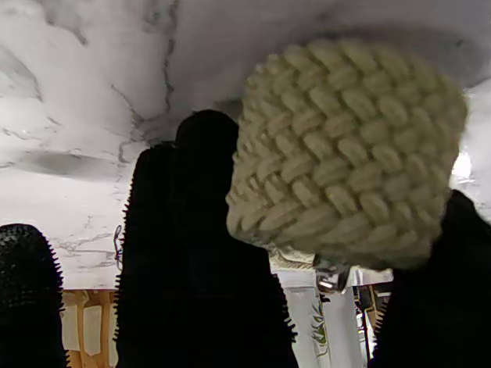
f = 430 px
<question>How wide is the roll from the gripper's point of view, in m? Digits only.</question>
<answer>0.040</answer>
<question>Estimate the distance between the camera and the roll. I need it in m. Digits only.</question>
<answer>0.072</answer>
